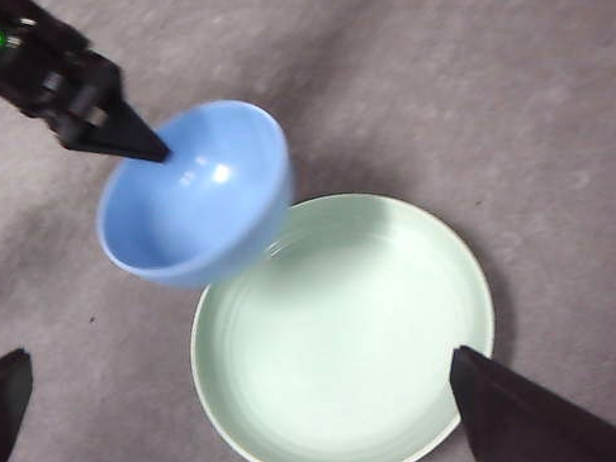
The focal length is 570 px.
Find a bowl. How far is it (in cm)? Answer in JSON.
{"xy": [192, 191], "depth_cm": 42.4}
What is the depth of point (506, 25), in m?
0.474
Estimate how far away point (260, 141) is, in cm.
38.5
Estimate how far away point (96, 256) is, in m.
0.515
